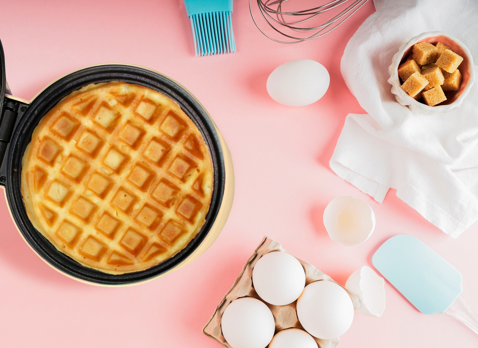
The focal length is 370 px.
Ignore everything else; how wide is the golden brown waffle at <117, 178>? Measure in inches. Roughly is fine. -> Roughly 6 in.
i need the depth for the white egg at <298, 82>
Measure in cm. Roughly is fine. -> Close to 33 cm.
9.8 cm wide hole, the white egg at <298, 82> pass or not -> yes
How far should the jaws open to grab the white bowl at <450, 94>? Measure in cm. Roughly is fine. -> It's about 8 cm across.
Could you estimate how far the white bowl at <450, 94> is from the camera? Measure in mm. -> Depth: 333 mm.
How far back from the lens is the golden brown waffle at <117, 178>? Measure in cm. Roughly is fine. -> About 30 cm.
